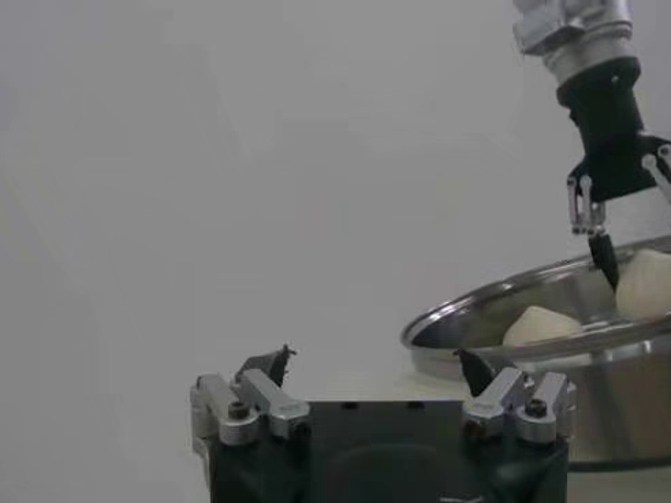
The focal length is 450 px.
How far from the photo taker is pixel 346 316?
0.631 meters

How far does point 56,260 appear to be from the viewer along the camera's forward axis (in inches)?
21.36

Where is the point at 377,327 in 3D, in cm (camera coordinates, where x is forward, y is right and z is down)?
(64.1, 6.1, 10.8)

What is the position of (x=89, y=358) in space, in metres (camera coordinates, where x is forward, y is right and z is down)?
(0.545, -0.295, 0.128)

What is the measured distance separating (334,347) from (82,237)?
0.347 m

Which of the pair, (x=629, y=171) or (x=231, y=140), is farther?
(x=231, y=140)

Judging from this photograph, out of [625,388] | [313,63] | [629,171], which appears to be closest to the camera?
[625,388]

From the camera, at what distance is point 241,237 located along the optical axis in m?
0.601

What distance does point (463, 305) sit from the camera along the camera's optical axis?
44.0 cm

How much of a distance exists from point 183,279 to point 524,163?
555mm

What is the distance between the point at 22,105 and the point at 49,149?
5.9 cm

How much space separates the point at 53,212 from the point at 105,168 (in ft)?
0.258

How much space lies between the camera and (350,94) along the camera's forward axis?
2.156 feet

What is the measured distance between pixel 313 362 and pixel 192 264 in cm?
20.7

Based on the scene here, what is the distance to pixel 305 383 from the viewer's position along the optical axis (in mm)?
609

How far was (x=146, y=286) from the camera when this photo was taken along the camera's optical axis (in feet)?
1.860

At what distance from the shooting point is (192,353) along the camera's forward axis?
0.575 meters

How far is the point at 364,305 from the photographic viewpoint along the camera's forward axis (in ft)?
2.095

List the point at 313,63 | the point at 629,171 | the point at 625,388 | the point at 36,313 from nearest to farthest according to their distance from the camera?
1. the point at 625,388
2. the point at 629,171
3. the point at 36,313
4. the point at 313,63

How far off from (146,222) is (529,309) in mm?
456

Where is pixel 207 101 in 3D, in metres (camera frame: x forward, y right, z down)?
(0.602, -0.170, -0.198)
